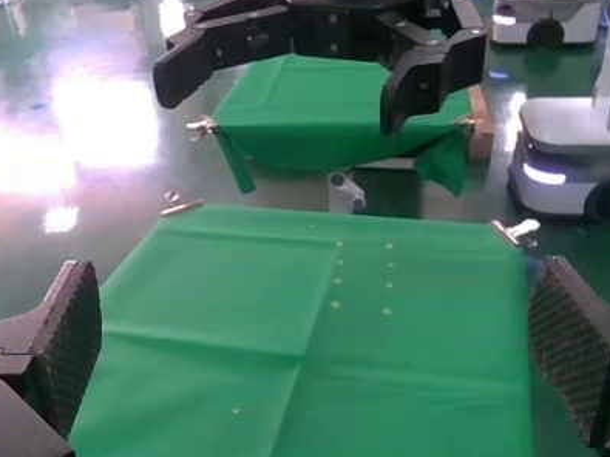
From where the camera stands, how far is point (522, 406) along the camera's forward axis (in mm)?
798

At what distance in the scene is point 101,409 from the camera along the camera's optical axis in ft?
2.514

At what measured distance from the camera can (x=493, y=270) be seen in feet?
3.467

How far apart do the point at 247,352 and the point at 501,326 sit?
34.9cm

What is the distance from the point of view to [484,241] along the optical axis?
3.713ft

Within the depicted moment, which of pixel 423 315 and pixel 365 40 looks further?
pixel 423 315

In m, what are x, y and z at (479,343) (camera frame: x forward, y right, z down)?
(0.898, 0.229, 0.153)

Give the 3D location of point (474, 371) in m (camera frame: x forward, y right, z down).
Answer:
(0.849, 0.211, 0.180)

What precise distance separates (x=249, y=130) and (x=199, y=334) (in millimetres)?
952

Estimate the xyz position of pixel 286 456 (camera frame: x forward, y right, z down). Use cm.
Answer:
(71.8, -2.1, 24.6)

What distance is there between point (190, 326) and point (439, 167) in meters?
1.045

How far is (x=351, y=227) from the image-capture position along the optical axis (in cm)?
115.6

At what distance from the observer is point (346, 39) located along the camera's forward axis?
0.349m

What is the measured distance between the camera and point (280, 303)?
0.962m

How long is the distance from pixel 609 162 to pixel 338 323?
5.818 ft

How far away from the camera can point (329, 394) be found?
80.6cm

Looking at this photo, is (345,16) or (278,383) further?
(278,383)

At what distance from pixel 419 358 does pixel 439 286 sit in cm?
17.2

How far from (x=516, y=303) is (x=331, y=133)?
0.873 m

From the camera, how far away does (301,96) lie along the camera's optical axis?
191.3 cm
